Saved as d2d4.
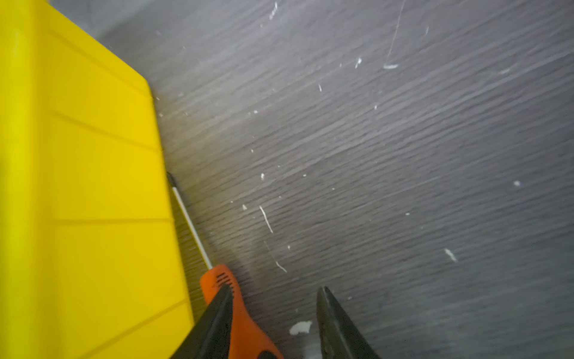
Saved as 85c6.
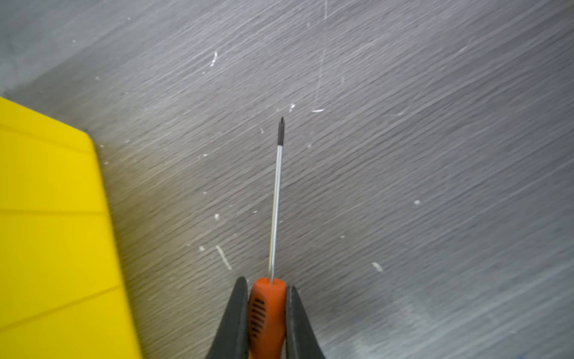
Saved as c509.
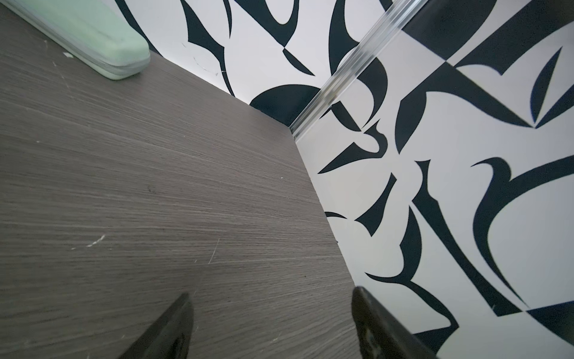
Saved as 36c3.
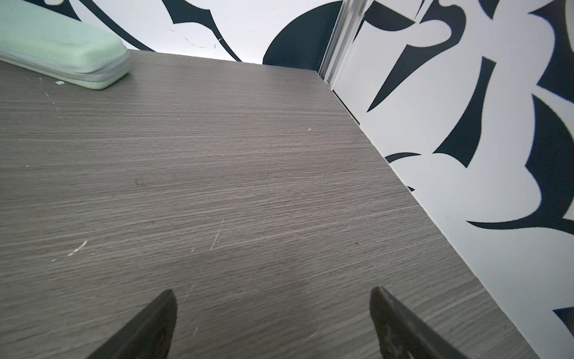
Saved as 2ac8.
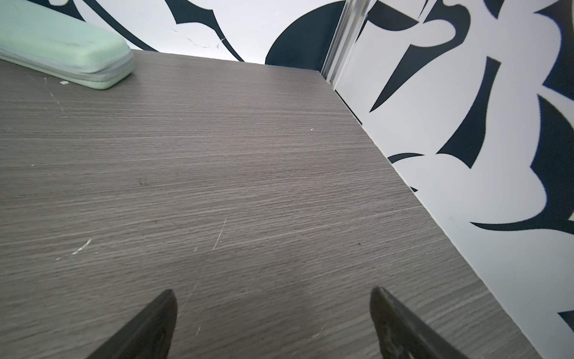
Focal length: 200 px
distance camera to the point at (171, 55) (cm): 34.1
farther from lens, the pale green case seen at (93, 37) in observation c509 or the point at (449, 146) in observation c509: point at (449, 146) in observation c509
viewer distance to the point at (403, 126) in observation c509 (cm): 37.8
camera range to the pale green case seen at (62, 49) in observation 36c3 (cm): 21.2
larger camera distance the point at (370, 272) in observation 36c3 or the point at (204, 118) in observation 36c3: point at (204, 118) in observation 36c3
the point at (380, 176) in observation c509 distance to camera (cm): 39.7
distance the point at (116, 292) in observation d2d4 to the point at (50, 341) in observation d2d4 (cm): 2.3
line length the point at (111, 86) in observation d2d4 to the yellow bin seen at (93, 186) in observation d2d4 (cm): 6.5
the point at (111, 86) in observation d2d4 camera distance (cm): 12.3
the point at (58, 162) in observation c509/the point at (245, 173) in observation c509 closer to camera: point at (58, 162) in observation c509
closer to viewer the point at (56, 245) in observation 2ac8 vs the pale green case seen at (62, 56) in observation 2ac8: point at (56, 245) in observation 2ac8
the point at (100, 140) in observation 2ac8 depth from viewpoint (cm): 19.6
